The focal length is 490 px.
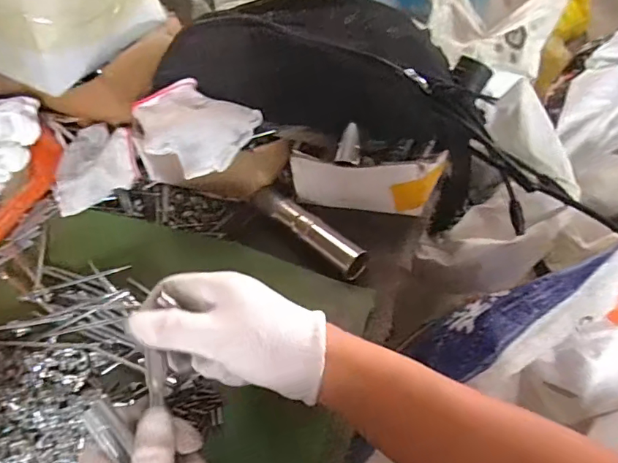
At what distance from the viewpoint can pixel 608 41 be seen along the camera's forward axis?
0.875 m

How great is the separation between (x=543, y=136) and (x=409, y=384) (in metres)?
0.519

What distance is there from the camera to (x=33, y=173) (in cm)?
47.7

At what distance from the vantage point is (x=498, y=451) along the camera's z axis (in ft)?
0.922

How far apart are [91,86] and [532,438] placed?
448 millimetres

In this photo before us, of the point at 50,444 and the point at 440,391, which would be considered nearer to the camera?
the point at 440,391

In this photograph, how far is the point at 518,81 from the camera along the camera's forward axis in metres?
0.701

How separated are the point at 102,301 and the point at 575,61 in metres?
0.907

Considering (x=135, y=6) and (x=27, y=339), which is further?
(x=135, y=6)

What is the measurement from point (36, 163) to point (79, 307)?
6.53 inches

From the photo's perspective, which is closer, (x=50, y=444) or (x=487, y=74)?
(x=50, y=444)

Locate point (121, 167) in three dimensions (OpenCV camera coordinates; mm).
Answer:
(-177, -60, 464)

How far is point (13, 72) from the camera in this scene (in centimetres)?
44.4

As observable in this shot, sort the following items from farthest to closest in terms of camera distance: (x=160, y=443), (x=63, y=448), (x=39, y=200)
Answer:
1. (x=39, y=200)
2. (x=63, y=448)
3. (x=160, y=443)

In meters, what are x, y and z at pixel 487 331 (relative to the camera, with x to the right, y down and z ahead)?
(0.154, 0.086, 0.421)

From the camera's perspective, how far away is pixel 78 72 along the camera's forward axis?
435mm

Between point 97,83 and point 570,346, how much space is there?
0.514 m

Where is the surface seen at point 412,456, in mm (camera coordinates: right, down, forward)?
(63, 137, 297)

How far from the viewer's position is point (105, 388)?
14.57 inches

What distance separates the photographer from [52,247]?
45.8 cm

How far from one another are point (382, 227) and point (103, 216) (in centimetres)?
27.0

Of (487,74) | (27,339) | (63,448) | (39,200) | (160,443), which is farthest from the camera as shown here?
(39,200)

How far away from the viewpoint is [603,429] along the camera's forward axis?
0.495 metres
